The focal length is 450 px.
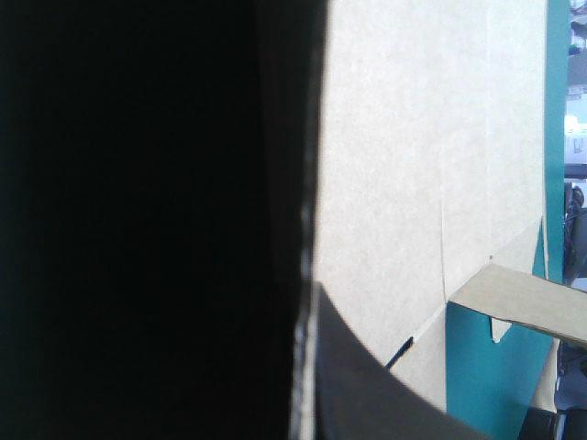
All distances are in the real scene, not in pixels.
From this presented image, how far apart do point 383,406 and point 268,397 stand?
0.017 m

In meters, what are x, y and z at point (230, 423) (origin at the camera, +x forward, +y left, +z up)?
(0.062, 0.008, -0.030)

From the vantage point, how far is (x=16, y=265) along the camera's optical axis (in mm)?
99

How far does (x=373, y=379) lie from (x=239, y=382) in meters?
0.022

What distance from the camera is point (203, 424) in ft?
0.200

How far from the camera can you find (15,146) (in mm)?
97

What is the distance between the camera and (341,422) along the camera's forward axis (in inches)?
2.39

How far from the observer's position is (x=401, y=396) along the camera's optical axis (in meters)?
0.068

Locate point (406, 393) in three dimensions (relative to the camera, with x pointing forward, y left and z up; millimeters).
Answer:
(69, -18, -30)

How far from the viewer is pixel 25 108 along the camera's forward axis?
98mm

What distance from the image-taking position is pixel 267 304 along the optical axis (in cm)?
10.2

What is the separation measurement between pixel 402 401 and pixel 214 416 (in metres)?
0.027

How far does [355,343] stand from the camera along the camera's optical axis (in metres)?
0.086

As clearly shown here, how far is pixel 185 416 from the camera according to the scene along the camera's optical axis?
0.209 ft

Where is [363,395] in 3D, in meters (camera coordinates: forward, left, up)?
(0.068, -0.011, -0.030)
